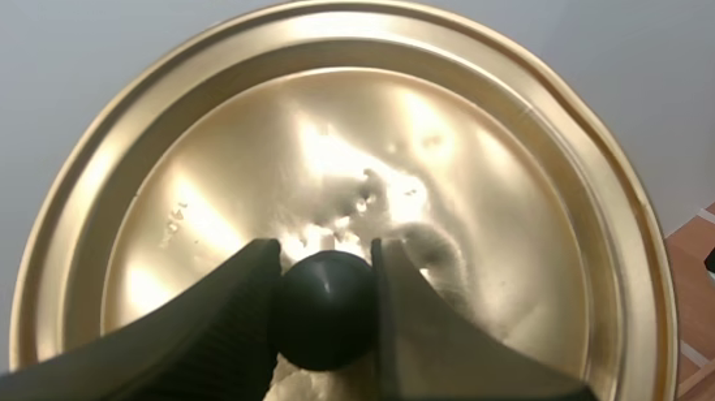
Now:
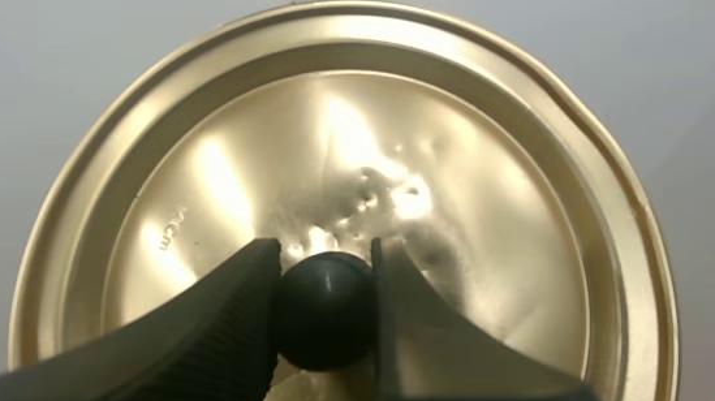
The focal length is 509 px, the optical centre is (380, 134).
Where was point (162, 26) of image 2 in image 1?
out of view
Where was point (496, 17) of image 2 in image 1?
out of view
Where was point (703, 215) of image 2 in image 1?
[601, 76]
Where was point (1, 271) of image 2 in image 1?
out of view
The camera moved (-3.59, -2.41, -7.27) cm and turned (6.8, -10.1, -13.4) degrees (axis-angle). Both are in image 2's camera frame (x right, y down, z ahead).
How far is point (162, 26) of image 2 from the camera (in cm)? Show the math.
In image 1: out of view, so can't triangulate
Depth ≈ 39.6 cm
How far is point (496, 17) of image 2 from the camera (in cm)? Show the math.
In image 1: out of view, so can't triangulate
Depth ≈ 44.0 cm
